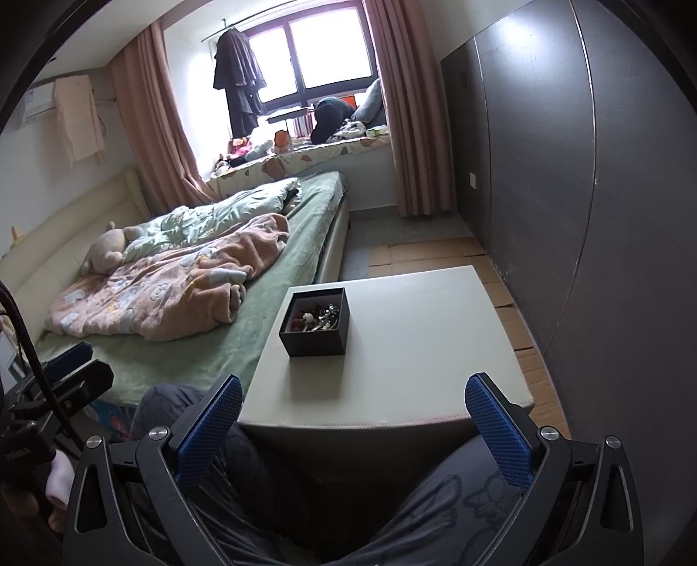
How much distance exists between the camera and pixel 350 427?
326mm

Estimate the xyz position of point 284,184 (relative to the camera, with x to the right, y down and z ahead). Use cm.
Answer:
(-32.3, -53.9, 115.5)

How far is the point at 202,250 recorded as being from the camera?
733 mm

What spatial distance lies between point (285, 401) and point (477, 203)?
57.57 inches

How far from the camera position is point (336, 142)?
1.701m

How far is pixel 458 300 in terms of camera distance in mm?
481

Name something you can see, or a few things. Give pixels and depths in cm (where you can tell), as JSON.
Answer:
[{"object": "plush toy", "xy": [104, 252]}, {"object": "pale square table", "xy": [405, 339], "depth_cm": 43.6}, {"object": "small black open box", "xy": [316, 320], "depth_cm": 47.8}]

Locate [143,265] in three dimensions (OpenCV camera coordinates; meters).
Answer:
(-1.012, -0.165, 1.006)

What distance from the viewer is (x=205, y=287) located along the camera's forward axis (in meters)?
0.566

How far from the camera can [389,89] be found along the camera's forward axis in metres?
1.265

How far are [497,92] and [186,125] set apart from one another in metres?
2.235

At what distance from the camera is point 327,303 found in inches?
20.08

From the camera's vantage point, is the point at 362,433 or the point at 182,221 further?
the point at 182,221

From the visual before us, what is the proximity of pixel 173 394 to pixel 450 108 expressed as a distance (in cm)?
196.5

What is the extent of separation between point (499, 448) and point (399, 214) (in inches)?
80.00

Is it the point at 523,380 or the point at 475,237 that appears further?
the point at 475,237

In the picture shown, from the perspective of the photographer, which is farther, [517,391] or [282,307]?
[282,307]

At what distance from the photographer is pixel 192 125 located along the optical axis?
1.647 metres
